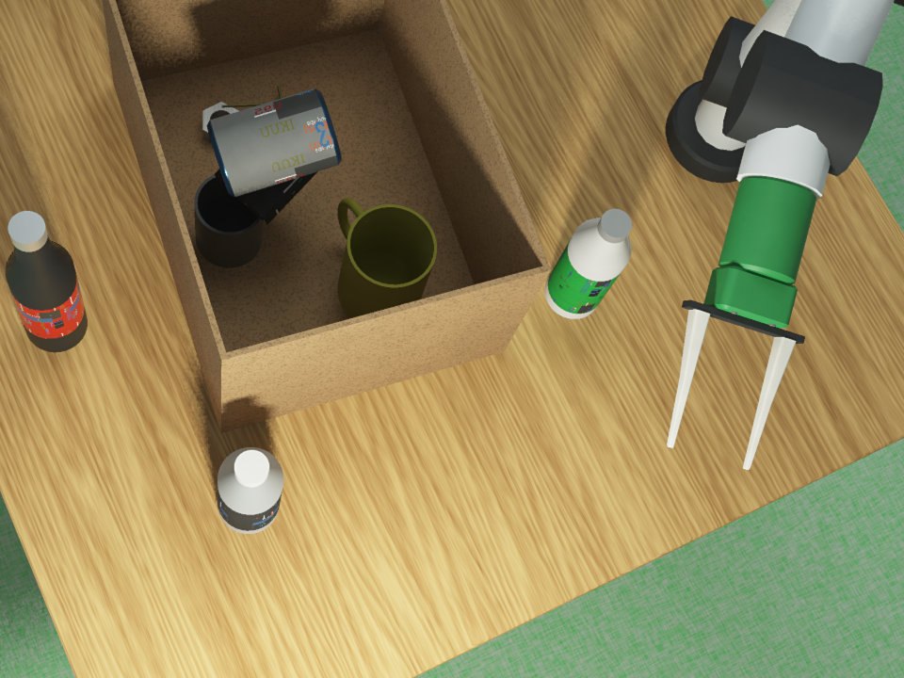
Q1. Is it the case that the bottle near x=589, y=265 lies farther from the camera than the spot at x=865, y=99? Yes or no?
A1. yes

Q2. What's the distance to the mug near x=225, y=219 from the camera position? Tell me briefly.
A2. It's roughly 144 cm from the lens.

Q3. what is distance of the can near x=274, y=142 to the camera
Tell me briefly.
A3. It's 127 cm away.

Q4. What's the distance from my viewpoint to the spot at x=739, y=299? Tell me briefly.
A4. 108 cm from the camera.

Q5. Figure out whether the spot at x=204, y=298 or the spot at x=732, y=335 is nearer the camera. Tell me briefly.
A5. the spot at x=204, y=298

Q6. Let me know the depth of the spot at x=431, y=104. Tell me briefly.
A6. Around 143 cm.

